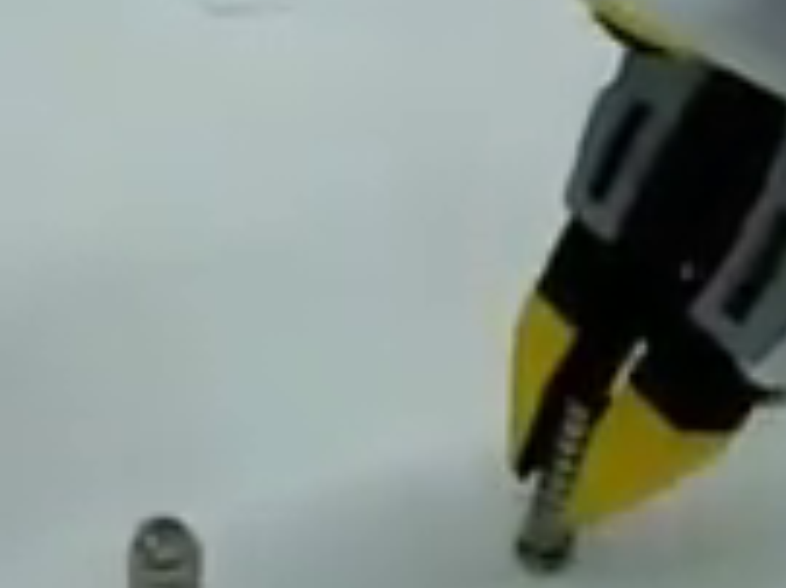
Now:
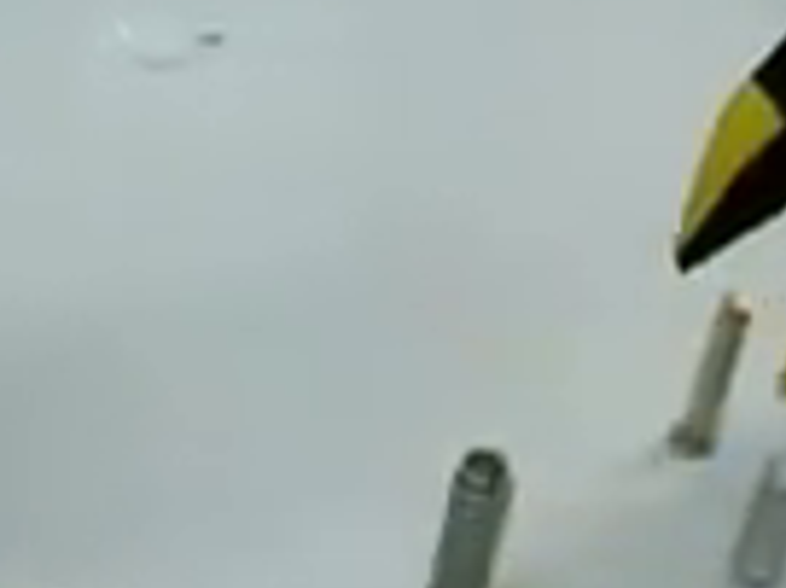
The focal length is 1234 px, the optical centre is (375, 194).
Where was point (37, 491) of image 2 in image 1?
[111, 430]
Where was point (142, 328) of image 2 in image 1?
[218, 272]
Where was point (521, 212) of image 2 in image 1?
hidden
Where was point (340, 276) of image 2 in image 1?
[413, 225]
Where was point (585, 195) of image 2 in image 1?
hidden
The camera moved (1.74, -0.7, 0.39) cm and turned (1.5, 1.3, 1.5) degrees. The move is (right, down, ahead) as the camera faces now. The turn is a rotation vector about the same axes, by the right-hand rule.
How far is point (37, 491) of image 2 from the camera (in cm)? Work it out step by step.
In image 1: (111, 430)
Lens distortion: too large to triangulate
Depth ≈ 34.6 cm
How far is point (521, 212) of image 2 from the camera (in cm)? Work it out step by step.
In image 1: hidden, so can't triangulate
Depth ≈ 50.6 cm
